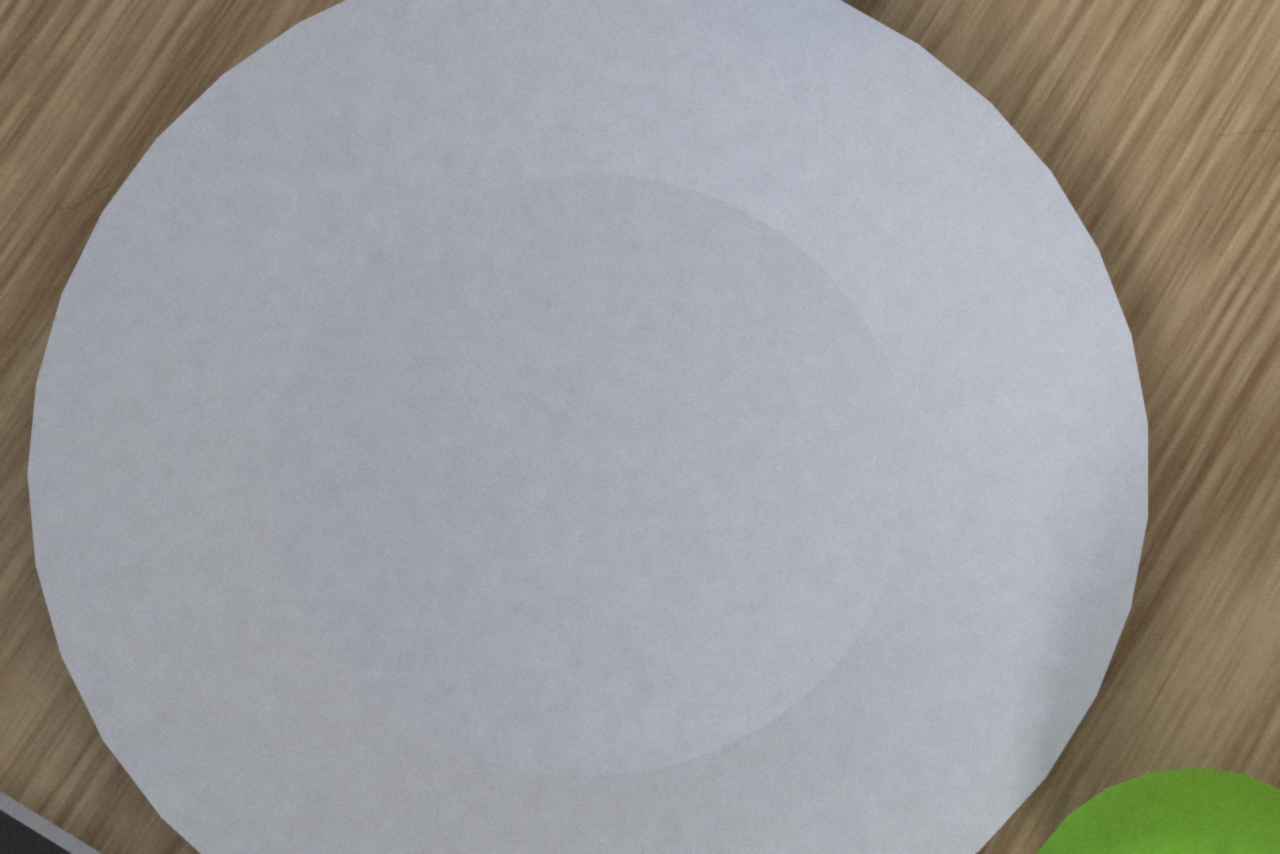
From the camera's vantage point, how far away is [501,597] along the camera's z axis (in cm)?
99.6

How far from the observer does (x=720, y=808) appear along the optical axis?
3.195ft

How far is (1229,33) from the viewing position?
105.0 cm

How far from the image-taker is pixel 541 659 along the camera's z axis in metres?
0.99

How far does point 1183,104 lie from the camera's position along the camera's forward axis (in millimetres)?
1044

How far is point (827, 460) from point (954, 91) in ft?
0.31

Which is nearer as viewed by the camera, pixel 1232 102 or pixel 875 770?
pixel 875 770

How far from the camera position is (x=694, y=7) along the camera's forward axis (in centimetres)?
103.7

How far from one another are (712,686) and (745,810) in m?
0.03

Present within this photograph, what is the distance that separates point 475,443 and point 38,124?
13.6 centimetres

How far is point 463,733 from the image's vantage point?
985 mm

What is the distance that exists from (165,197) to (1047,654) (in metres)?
0.23

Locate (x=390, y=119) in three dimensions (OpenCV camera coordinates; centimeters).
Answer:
(-6.0, -7.4, 103.1)

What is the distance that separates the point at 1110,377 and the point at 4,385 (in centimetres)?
26.1

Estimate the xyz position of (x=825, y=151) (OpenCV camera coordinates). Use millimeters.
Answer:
(44, -66, 1028)

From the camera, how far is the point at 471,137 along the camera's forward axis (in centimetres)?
103.2

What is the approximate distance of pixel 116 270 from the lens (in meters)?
1.01

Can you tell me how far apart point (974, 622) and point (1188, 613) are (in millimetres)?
52

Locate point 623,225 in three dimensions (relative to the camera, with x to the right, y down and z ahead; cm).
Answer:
(-0.4, -4.8, 102.9)
